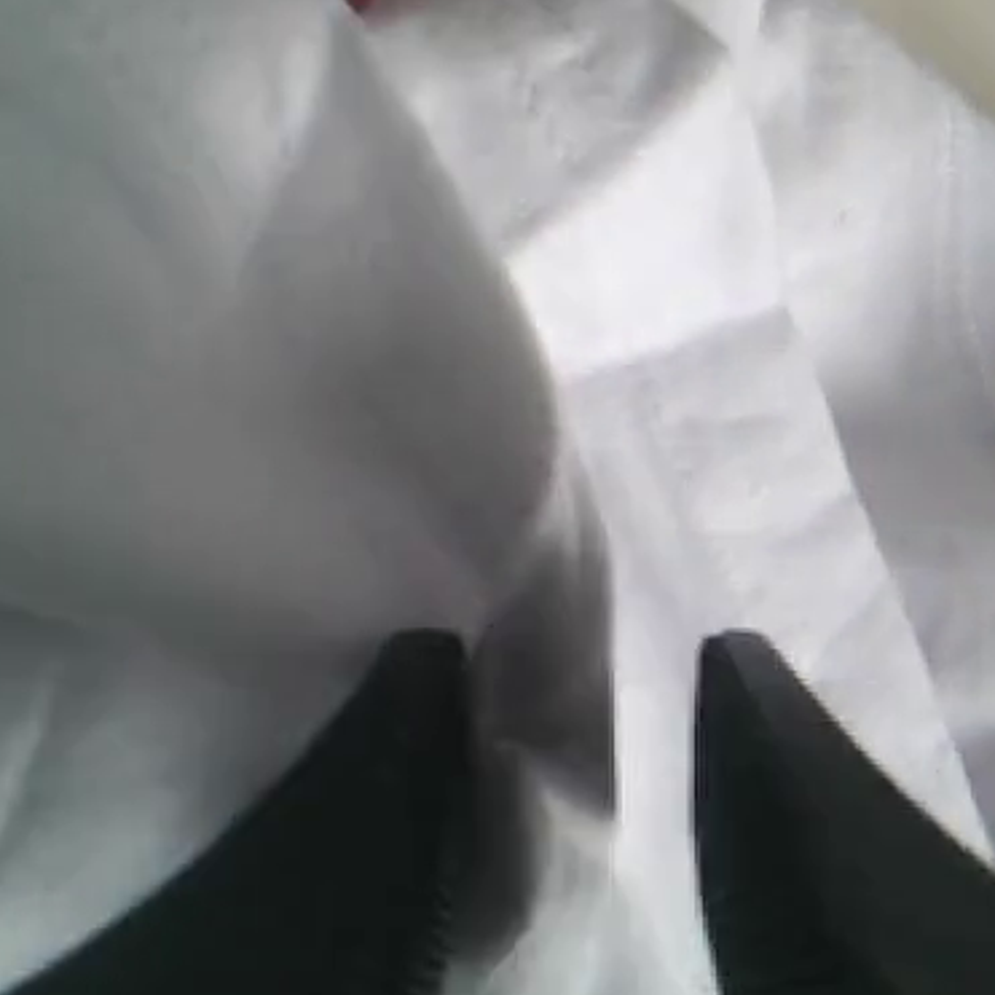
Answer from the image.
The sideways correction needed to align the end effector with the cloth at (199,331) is 0.04 meters left.
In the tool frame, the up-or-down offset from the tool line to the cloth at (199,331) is 0.03 meters up.
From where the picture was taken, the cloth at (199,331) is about 0.13 meters away.
